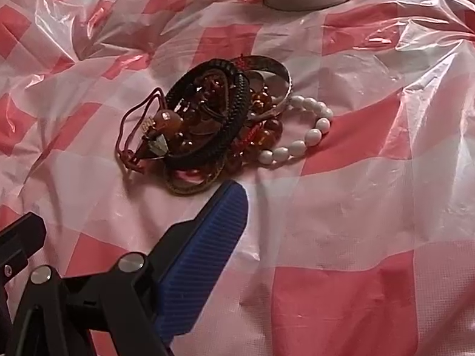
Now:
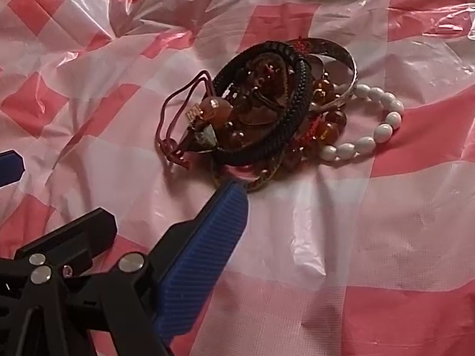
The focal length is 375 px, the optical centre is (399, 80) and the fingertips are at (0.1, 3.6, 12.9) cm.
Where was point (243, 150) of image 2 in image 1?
[189, 155]
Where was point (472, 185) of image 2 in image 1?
[388, 178]
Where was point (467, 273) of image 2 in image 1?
[381, 254]
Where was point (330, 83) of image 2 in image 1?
[268, 96]
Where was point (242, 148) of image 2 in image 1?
[189, 153]
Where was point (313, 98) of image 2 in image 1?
[251, 108]
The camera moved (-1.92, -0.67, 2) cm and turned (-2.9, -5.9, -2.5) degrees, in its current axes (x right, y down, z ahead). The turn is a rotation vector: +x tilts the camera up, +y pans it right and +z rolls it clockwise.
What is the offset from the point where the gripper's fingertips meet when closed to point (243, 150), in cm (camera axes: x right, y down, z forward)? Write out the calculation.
Match in image 1: (189, 155)
Lens distortion: too large to triangulate
Depth ≈ 15.9 cm
Right of the camera ≈ -7.1 cm
Down from the camera ≈ 3.2 cm
From the fingertips = (right, down, depth) - fingertips = (-7.1, 3.2, 15.9) - (0.1, 3.6, 12.9) = (-7.2, -0.4, 3.0) cm
Between the fingers? no
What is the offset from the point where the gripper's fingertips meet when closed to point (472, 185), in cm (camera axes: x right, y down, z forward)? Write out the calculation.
Match in image 1: (388, 178)
Lens distortion: too large to triangulate
Depth ≈ 14.3 cm
Right of the camera ≈ 2.9 cm
Down from the camera ≈ 4.2 cm
From the fingertips = (right, down, depth) - fingertips = (2.9, 4.2, 14.3) - (0.1, 3.6, 12.9) = (2.8, 0.6, 1.4) cm
Between the fingers? maybe
